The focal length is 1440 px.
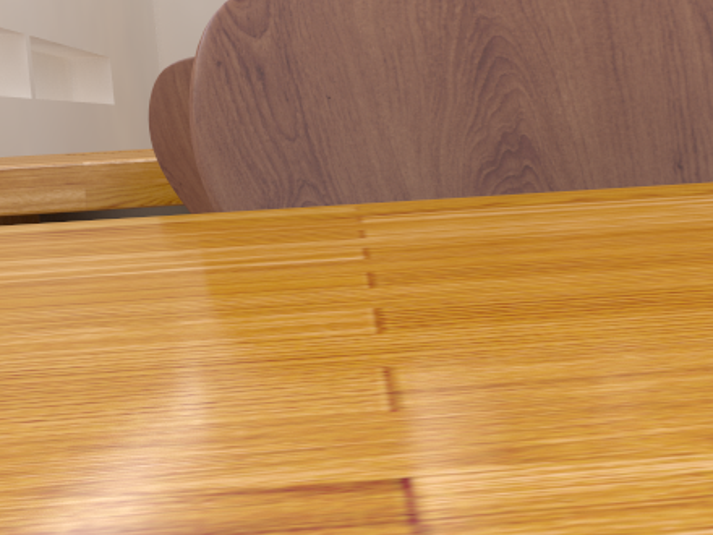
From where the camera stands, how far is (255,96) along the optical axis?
0.60m

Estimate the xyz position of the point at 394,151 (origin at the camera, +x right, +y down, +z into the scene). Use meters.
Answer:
(0.02, -0.05, 0.60)

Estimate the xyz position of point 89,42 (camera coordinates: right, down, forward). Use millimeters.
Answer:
(-1358, -1150, 7659)

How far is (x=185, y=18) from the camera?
34.3ft

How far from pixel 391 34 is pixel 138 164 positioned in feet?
2.97

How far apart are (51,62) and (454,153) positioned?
7389 millimetres

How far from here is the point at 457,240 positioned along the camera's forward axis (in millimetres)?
300

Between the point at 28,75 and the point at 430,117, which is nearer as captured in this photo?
the point at 430,117

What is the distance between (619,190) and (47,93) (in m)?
7.39

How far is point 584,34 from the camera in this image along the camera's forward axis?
61 centimetres

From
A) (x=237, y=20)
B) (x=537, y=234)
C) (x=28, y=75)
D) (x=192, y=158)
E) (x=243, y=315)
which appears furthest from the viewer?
(x=28, y=75)

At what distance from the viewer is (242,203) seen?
0.59 m

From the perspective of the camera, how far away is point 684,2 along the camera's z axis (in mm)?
612

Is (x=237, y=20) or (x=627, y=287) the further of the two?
(x=237, y=20)

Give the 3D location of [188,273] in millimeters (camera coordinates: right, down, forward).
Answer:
(-30, 1, 268)

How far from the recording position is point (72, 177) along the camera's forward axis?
4.86 feet

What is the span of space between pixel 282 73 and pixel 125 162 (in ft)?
2.96

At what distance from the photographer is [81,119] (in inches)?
285

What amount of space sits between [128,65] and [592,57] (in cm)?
860

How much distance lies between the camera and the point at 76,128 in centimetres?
709

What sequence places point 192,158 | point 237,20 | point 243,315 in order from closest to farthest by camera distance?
point 243,315 < point 237,20 < point 192,158

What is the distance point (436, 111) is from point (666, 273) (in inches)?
15.4
